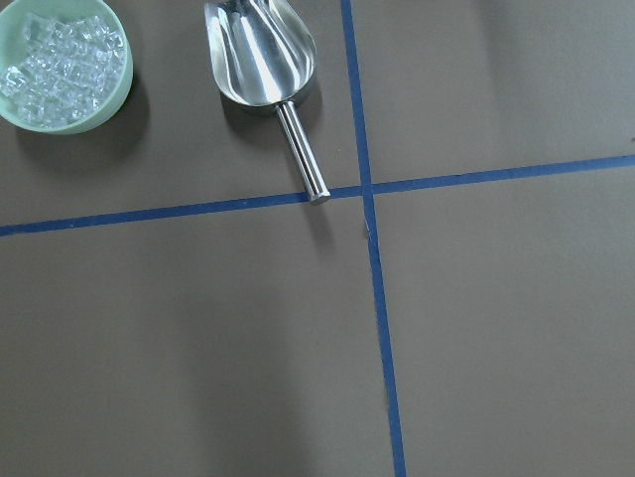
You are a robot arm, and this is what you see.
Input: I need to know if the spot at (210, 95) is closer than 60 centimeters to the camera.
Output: Yes
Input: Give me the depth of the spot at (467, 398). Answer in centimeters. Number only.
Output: 41.5
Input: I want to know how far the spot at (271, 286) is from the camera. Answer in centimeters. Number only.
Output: 43.1
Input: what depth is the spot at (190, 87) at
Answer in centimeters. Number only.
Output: 45.3
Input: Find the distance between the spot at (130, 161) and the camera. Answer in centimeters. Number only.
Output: 44.8
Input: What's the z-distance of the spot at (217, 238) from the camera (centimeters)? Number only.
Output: 43.8
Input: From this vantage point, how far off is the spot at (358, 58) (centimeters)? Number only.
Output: 45.0
